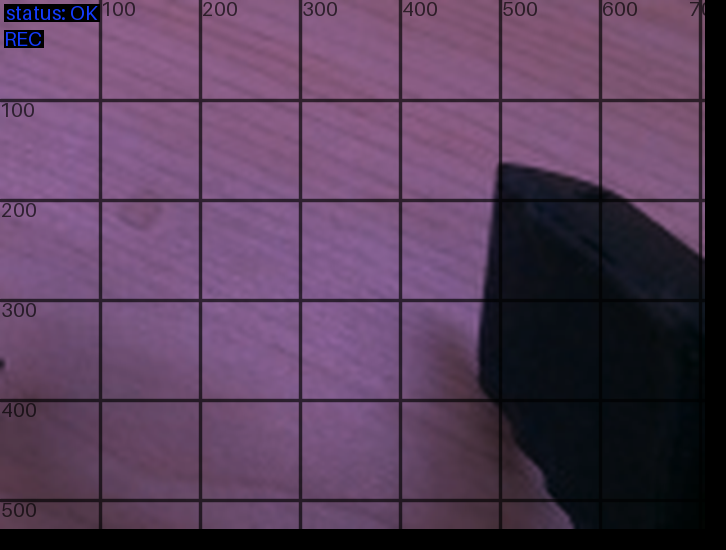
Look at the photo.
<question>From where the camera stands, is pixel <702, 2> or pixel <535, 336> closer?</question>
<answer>pixel <535, 336></answer>
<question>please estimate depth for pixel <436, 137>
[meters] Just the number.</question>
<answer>0.131</answer>
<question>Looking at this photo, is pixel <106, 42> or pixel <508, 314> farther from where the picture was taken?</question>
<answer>pixel <106, 42></answer>
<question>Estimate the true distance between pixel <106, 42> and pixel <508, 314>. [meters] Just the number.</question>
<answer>0.070</answer>
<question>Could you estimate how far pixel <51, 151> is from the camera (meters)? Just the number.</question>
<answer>0.122</answer>
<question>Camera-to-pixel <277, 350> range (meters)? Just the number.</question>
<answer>0.114</answer>
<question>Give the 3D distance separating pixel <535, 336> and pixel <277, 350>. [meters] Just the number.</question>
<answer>0.036</answer>
